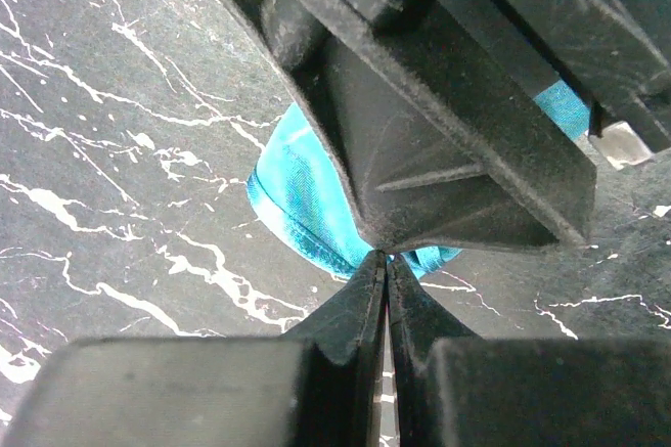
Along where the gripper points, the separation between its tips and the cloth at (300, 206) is 0.8 in.
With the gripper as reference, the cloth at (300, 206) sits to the left.
